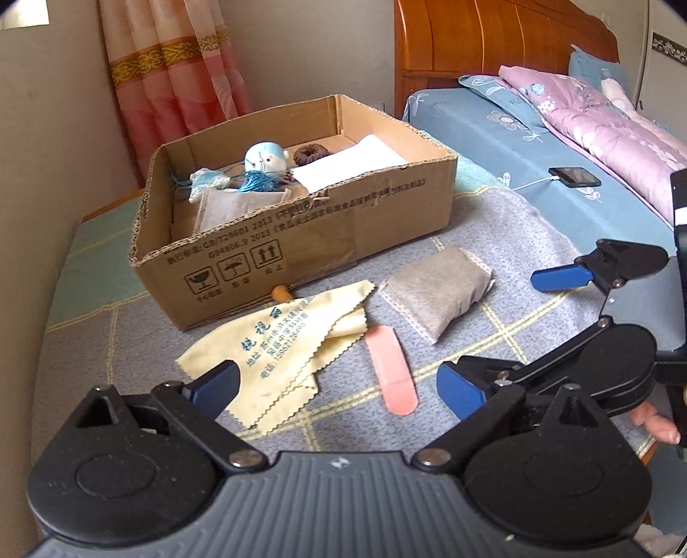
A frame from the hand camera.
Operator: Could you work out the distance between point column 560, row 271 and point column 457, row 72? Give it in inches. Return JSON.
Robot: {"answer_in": 45.2}
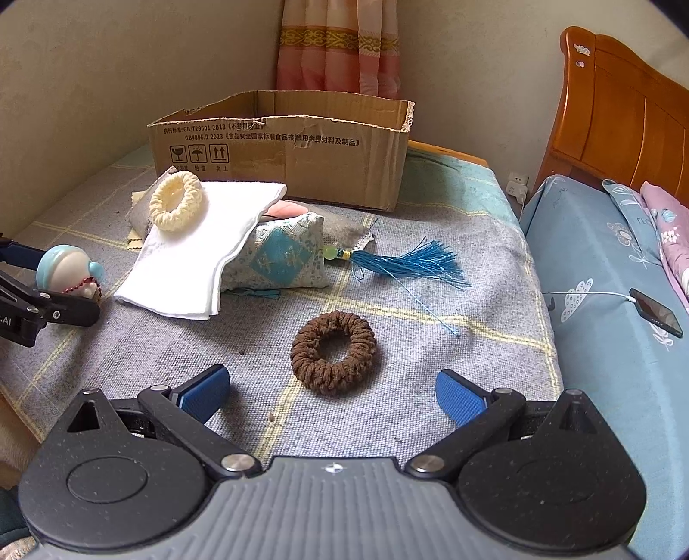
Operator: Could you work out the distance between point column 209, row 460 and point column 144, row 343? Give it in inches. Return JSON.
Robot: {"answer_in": 5.0}
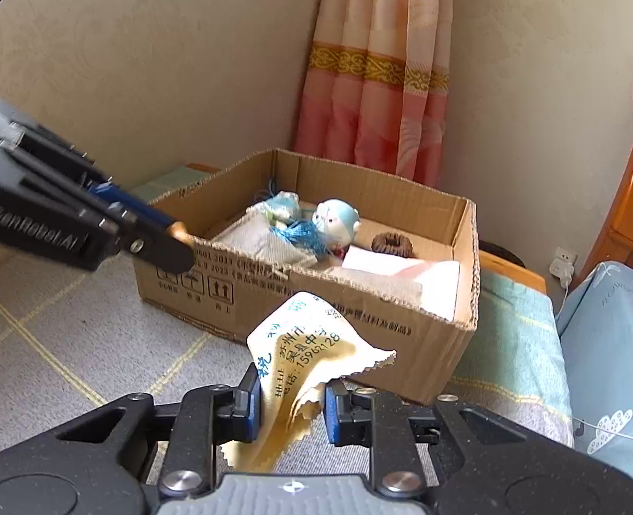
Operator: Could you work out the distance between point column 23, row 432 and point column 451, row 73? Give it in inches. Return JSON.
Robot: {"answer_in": 49.0}
